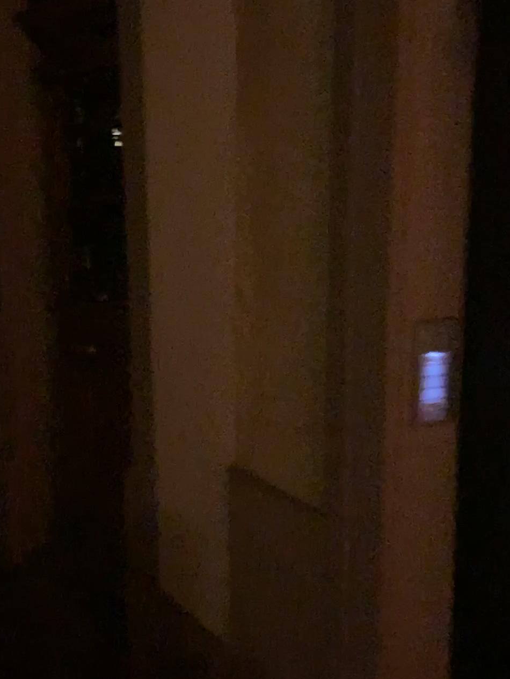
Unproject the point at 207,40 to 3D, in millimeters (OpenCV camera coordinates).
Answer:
(-106, -676, 1898)

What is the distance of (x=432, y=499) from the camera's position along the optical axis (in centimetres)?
170

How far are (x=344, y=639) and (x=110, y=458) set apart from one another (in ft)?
4.77

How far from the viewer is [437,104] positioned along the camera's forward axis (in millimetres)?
1512

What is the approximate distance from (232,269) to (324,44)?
0.56 m

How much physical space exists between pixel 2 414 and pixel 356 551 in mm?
2038

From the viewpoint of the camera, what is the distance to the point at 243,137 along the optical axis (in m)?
1.85

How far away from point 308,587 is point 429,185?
88 centimetres

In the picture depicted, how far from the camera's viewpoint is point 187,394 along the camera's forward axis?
2.17 m

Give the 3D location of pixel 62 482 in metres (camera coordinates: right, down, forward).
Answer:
(-0.75, 0.55, 3.38)

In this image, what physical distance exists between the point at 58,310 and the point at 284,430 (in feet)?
5.24

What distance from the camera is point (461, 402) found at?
5.49 feet

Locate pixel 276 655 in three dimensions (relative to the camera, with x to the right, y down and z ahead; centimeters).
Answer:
(5, 70, 199)

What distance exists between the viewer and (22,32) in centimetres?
297

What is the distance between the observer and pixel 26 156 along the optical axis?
3.07 m

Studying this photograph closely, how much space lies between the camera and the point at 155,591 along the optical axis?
8.04 ft

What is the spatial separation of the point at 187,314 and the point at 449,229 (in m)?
0.75

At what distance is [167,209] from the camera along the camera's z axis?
2.13 meters
